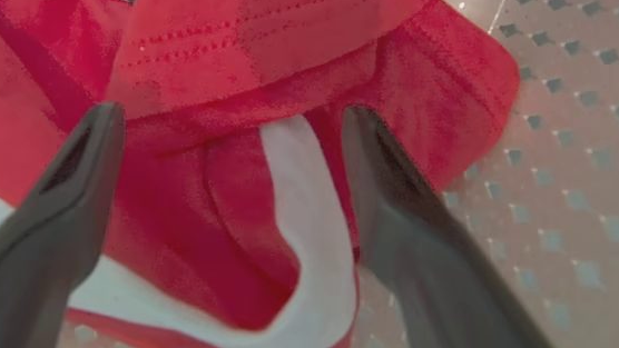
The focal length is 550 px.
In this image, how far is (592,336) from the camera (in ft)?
0.460

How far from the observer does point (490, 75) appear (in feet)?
0.614

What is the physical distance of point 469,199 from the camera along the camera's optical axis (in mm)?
194

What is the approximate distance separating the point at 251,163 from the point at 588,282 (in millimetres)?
86

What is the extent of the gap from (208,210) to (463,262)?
8.2 centimetres

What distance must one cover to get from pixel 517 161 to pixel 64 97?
0.140m

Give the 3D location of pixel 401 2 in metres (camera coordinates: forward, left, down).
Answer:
(0.163, -0.027, -0.051)

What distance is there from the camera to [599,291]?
0.143 m

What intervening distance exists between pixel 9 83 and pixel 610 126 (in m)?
0.163

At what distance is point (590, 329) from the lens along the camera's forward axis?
0.463 ft

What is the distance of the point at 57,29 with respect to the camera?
0.154m

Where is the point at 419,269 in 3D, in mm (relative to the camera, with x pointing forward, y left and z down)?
(78, -14, 12)

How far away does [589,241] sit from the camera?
15.0 centimetres

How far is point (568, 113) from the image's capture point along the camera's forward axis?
171 millimetres

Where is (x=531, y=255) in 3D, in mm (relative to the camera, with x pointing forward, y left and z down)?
(165, -60, 21)

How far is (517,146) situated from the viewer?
0.186 meters
